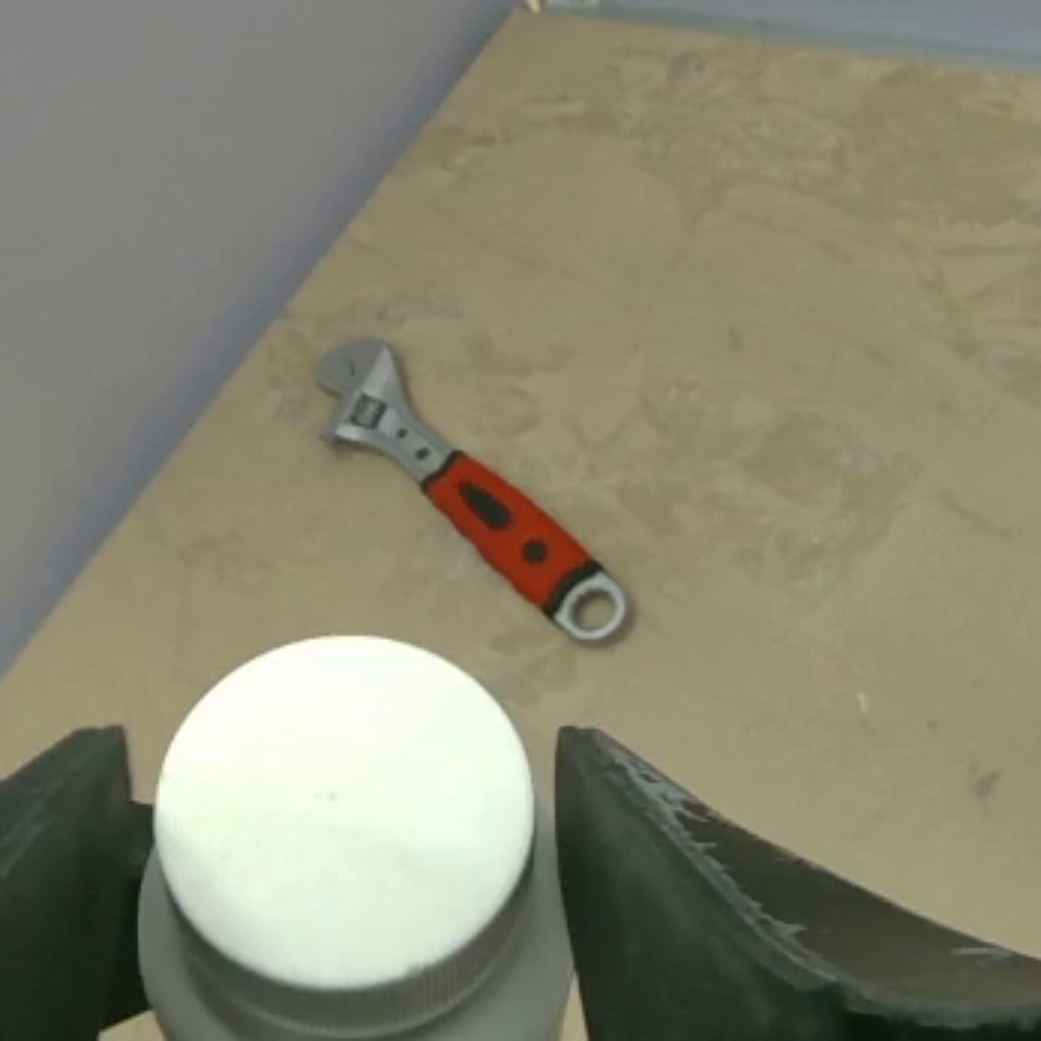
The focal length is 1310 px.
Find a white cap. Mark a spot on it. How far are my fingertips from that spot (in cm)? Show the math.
Where the fingertips would meet: pixel (341, 725), depth ≈ 14.6 cm
White cap: pixel (343, 799), depth ≈ 12.5 cm
Ahead = object depth - fingertip depth = 12.5 - 14.6 = -2.1 cm
Right of the fingertips ≈ 0.1 cm
Down from the fingertips ≈ 0.2 cm
Distance = √(ahead² + right² + down²) = √((-2.1)² + 0.1² + 0.2²) = 2.1 cm
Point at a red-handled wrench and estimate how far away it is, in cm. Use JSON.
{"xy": [511, 529], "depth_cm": 62.0}
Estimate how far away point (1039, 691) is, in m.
0.481
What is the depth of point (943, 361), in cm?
57.5
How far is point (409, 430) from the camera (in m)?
0.687
